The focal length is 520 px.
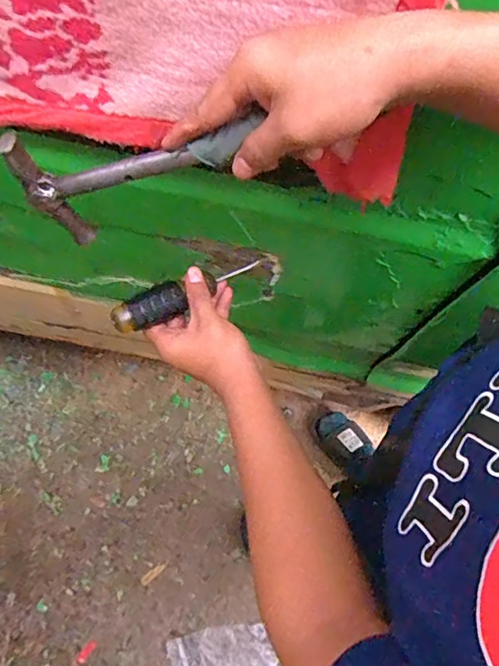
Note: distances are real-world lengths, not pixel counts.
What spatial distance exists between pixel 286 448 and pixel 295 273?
8.76 inches

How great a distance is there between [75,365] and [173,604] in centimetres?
62.4

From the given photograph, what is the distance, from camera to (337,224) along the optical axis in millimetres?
488

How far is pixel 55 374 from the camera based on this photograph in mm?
1329

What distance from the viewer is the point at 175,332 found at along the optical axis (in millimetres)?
489

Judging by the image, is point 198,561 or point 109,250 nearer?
point 109,250

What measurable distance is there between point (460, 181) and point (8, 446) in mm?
1197

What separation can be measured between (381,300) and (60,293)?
45.5 centimetres

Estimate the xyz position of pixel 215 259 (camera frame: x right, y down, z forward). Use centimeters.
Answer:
(-3.8, -8.2, 58.0)

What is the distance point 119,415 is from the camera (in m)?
1.314

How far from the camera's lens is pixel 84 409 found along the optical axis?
1307mm

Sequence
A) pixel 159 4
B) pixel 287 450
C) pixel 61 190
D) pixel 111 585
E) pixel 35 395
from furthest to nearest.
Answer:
1. pixel 35 395
2. pixel 111 585
3. pixel 287 450
4. pixel 61 190
5. pixel 159 4

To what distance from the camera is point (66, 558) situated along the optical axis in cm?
119.7

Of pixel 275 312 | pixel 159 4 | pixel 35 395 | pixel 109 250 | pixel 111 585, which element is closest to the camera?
pixel 159 4

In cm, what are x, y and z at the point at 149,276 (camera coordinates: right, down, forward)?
(-12.6, -7.1, 65.0)

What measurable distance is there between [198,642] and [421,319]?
927 millimetres

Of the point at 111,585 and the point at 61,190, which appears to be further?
the point at 111,585

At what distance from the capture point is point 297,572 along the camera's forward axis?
36.0 centimetres

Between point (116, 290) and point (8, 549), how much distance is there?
32.35 inches

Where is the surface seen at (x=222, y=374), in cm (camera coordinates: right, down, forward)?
(-2.5, 3.7, 46.9)

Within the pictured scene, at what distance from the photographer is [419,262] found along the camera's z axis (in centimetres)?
51.8

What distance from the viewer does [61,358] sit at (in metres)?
1.339
